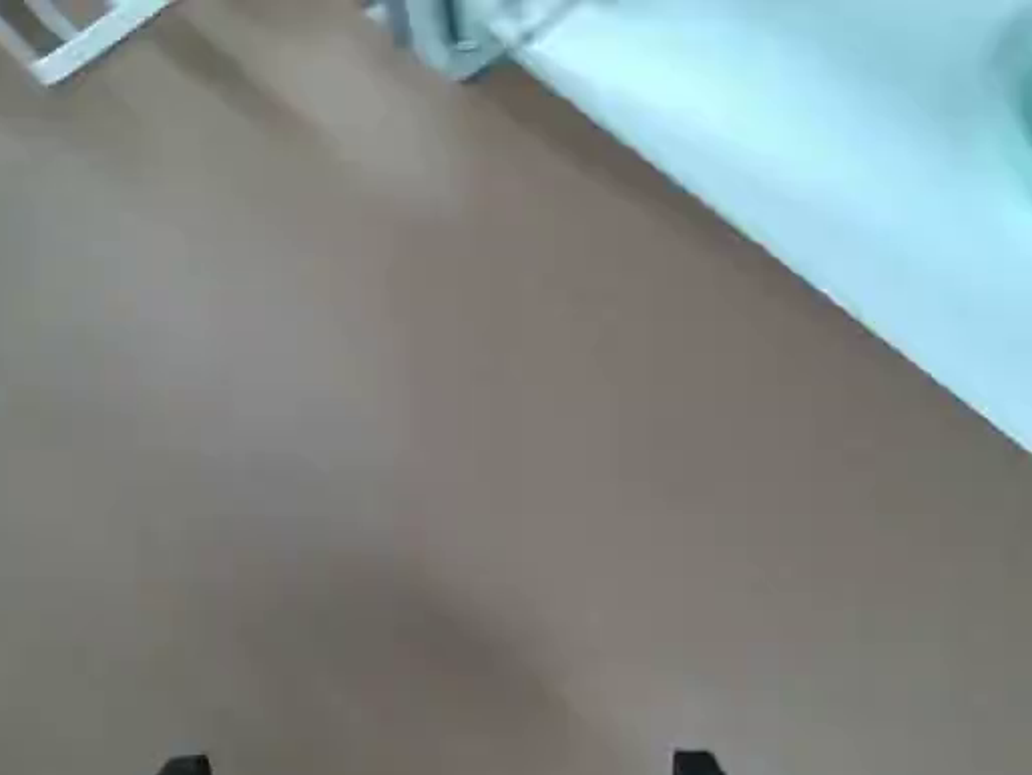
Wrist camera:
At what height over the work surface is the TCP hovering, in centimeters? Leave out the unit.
17.7
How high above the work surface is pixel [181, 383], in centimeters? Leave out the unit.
0.0
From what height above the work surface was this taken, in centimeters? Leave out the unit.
34.1
